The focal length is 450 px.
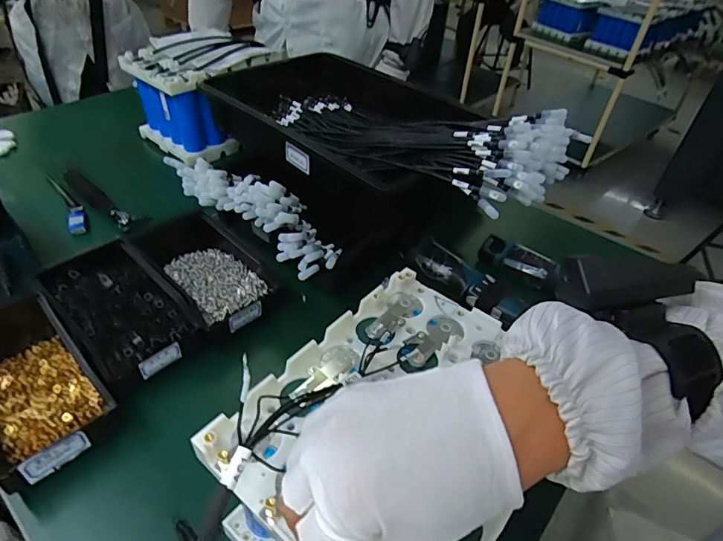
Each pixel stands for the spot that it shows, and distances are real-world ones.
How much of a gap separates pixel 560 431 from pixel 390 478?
8.2 cm

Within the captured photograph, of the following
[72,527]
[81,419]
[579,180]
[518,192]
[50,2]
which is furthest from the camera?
[579,180]

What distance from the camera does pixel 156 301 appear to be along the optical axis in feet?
1.678

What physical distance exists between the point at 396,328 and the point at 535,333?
151mm

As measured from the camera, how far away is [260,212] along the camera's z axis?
502 mm

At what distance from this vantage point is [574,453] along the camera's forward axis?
0.203 metres

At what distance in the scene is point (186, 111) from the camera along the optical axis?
2.528 feet

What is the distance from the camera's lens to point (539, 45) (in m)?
2.434

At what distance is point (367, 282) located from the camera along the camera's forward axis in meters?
0.635

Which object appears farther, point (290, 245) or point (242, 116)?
point (242, 116)

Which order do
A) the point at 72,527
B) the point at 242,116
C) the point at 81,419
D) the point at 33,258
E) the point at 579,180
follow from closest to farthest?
the point at 72,527 < the point at 81,419 < the point at 33,258 < the point at 242,116 < the point at 579,180

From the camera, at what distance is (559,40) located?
2.370 meters

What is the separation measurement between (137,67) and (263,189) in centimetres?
46.6

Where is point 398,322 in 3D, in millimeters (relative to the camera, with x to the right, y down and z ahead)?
(31, 44, 382)

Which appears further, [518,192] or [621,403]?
[518,192]

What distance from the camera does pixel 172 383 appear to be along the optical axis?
0.474m

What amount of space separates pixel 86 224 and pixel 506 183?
0.598 m

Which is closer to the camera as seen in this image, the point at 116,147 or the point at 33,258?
the point at 33,258

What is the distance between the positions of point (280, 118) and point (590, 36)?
2.198m

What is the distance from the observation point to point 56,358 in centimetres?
48.8

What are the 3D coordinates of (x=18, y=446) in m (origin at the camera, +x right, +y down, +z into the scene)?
(-0.315, 0.163, 0.417)

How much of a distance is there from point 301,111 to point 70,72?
2.980 ft

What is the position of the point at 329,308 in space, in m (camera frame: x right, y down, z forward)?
(-0.044, 0.051, 0.611)
